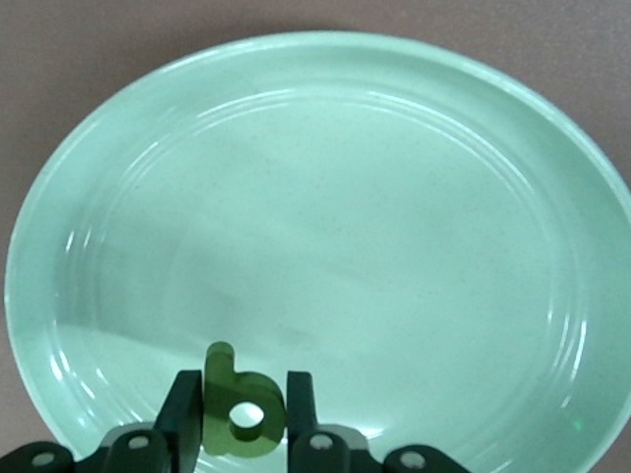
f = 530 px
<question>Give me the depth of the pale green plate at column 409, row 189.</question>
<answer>Around 16.3 centimetres</answer>
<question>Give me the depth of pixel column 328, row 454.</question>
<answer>Around 11.5 centimetres</answer>
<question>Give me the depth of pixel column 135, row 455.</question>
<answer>Around 11.1 centimetres</answer>
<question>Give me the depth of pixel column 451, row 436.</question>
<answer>Around 20.5 centimetres</answer>
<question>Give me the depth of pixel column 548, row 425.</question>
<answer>Around 18.9 centimetres</answer>
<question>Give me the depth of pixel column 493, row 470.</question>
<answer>Around 20.1 centimetres</answer>
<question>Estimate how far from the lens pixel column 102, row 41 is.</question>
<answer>Around 14.9 centimetres</answer>
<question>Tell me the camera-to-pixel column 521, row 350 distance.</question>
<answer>Around 18.6 centimetres</answer>
